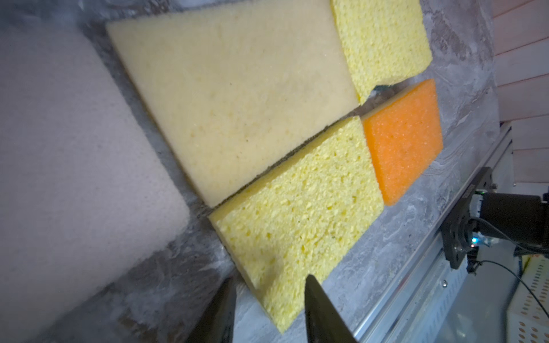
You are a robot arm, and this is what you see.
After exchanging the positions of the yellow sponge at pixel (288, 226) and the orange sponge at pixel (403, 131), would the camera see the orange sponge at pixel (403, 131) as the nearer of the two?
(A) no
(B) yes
(B)
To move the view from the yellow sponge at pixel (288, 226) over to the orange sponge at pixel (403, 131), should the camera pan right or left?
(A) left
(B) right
(B)
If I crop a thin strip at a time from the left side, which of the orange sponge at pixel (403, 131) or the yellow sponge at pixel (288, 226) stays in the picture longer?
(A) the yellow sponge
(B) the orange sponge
(B)
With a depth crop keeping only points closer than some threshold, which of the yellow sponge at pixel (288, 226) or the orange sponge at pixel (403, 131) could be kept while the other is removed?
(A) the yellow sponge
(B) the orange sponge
(A)
